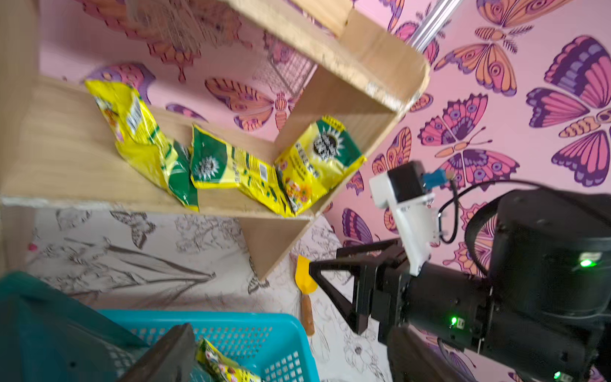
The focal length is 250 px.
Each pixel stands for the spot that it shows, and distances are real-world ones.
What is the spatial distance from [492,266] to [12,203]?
0.380m

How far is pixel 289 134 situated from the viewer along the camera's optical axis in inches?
19.82

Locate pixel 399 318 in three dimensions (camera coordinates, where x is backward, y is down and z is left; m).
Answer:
(-0.210, 0.100, -0.078)

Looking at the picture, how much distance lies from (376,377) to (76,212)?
2.200 ft

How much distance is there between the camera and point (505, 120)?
0.608 metres

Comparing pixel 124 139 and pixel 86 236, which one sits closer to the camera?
pixel 124 139

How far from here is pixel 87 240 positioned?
0.392 m

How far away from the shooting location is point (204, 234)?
21.19 inches

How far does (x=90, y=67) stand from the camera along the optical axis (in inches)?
16.32

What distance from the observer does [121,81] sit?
0.450m

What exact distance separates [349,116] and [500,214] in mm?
263

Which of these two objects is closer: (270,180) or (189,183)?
(189,183)

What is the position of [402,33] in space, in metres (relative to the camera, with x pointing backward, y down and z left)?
(-0.711, -0.404, -0.261)

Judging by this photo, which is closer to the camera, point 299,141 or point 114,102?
point 114,102

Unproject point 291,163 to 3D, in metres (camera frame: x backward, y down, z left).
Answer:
(-0.416, -0.043, 0.026)

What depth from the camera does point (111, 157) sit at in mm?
269

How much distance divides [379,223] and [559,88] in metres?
0.484

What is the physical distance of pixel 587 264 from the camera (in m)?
0.140

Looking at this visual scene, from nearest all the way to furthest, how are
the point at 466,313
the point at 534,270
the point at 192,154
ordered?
the point at 534,270
the point at 466,313
the point at 192,154

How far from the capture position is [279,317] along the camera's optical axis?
0.375 metres

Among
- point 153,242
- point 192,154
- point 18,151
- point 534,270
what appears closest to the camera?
point 534,270

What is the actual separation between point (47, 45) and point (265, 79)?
1.274ft

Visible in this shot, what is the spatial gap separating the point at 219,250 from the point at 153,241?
0.424ft
